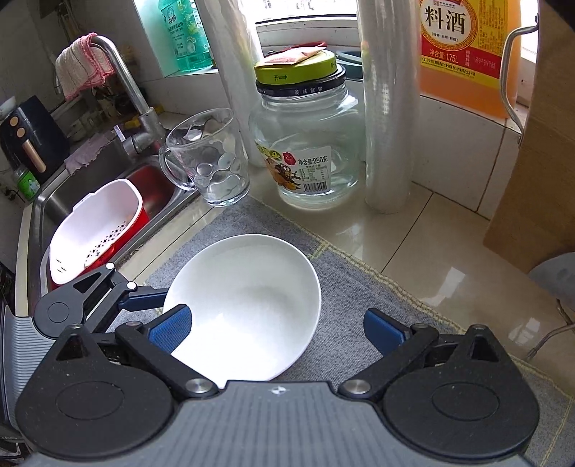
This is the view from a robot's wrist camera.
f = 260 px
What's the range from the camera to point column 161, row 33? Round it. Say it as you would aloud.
Forty-two centimetres.
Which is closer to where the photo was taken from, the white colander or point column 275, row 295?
Point column 275, row 295.
